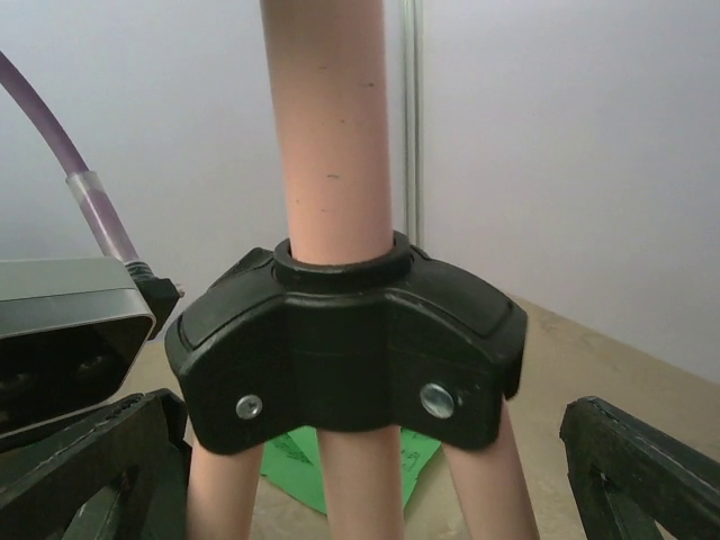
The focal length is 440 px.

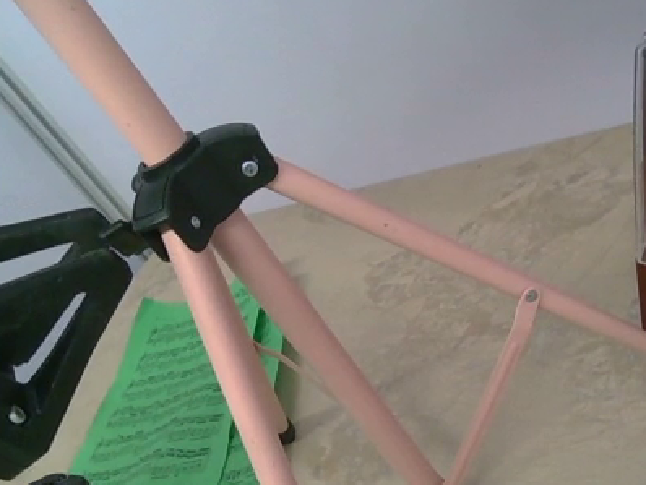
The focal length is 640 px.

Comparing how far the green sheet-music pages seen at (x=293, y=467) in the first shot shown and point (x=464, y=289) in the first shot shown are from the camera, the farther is the green sheet-music pages seen at (x=293, y=467) in the first shot shown.
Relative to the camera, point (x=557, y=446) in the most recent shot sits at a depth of 38.7 centimeters.
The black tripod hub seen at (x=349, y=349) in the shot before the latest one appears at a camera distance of 6.9 centimeters.
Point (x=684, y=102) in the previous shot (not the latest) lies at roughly 46.8 centimeters from the camera.
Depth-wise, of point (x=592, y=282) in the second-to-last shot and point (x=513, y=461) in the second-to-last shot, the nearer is point (x=513, y=461) in the second-to-last shot.
